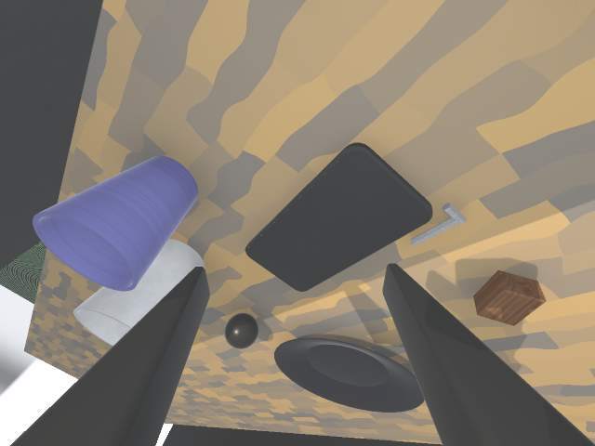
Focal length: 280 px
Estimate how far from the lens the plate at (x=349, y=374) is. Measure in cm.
It's 38.7 cm away.
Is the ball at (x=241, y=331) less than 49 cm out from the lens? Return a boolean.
true
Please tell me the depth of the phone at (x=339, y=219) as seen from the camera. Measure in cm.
Its depth is about 21.0 cm.
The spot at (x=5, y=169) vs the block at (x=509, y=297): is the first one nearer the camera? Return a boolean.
false
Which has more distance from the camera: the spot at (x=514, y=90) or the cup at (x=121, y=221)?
I'd go with the cup at (x=121, y=221).
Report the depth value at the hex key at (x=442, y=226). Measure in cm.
Approximately 19.2 cm.
